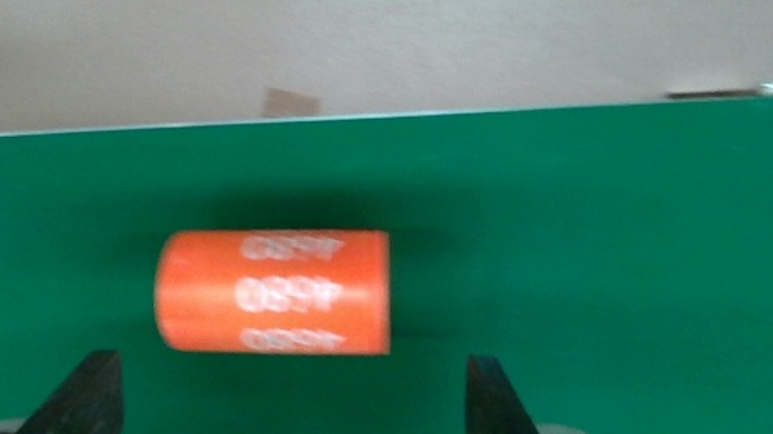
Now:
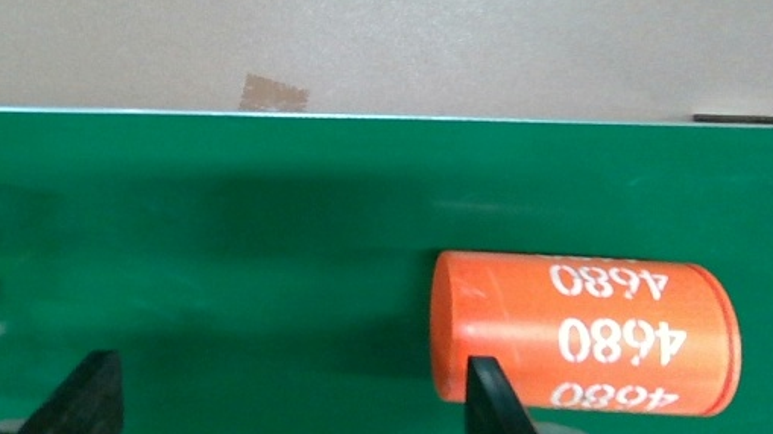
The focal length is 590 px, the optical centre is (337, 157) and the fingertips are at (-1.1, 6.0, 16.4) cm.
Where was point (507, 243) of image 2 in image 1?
[495, 222]
